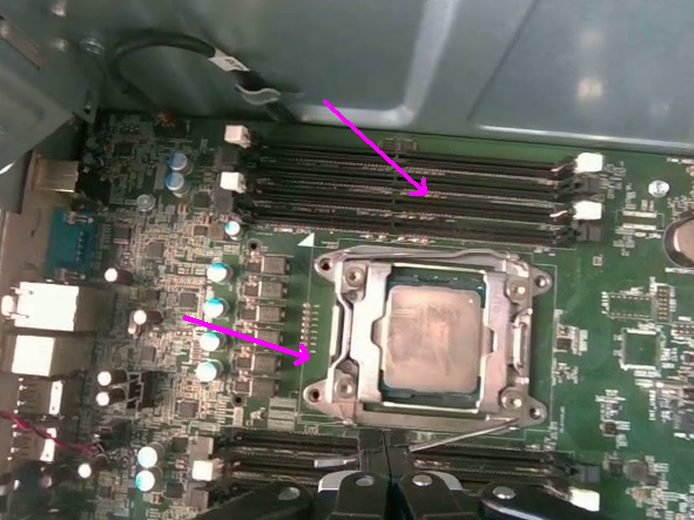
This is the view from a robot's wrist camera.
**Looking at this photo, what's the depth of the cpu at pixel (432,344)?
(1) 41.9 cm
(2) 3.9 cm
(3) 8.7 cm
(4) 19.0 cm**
4

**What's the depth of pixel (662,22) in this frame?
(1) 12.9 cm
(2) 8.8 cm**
1

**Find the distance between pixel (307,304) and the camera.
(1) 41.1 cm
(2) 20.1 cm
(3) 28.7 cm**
2

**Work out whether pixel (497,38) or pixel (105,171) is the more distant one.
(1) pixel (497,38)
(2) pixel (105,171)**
2

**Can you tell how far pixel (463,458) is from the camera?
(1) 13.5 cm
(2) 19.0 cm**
2

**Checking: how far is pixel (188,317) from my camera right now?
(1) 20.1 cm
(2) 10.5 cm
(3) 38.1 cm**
1

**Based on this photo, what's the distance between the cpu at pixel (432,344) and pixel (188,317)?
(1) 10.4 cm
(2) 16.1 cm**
1

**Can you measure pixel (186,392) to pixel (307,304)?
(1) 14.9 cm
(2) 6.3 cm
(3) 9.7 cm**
2

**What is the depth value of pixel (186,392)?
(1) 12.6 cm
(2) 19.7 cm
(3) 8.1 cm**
2

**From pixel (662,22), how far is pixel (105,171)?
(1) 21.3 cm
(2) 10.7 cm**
1

